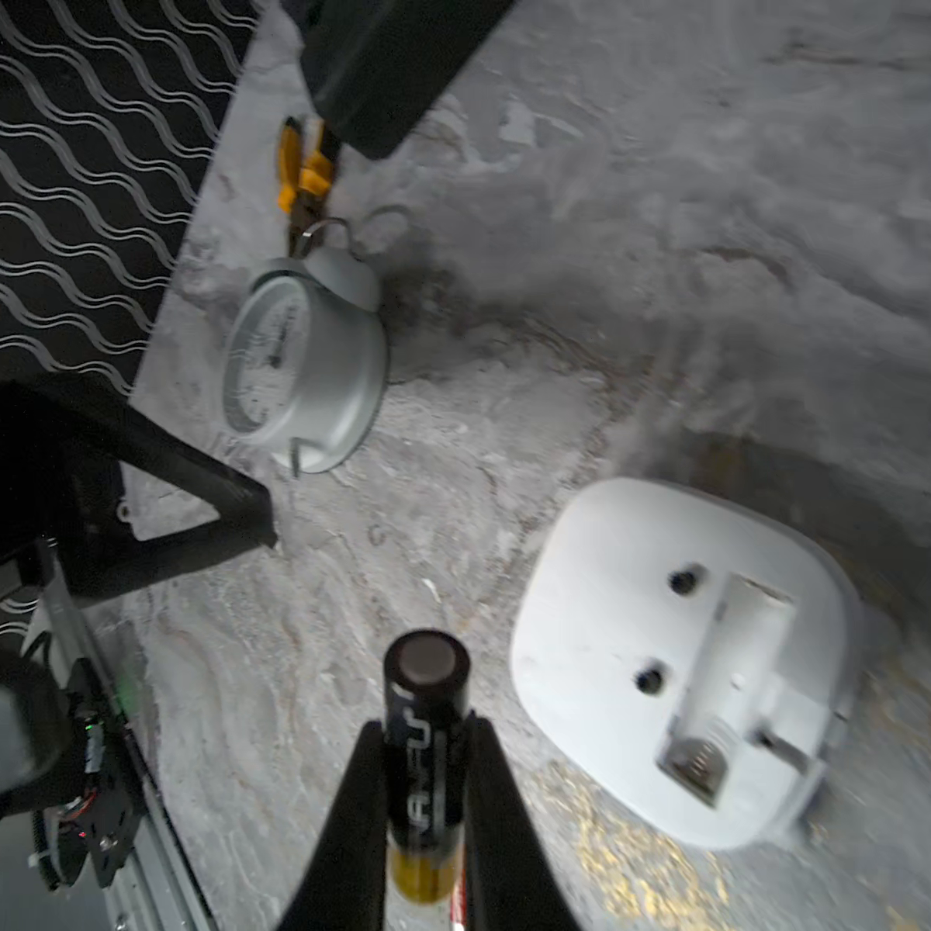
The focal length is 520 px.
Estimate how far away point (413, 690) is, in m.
0.07
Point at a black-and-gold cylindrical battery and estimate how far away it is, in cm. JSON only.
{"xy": [427, 664], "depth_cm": 7.5}
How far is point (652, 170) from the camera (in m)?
0.23
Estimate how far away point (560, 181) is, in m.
0.27
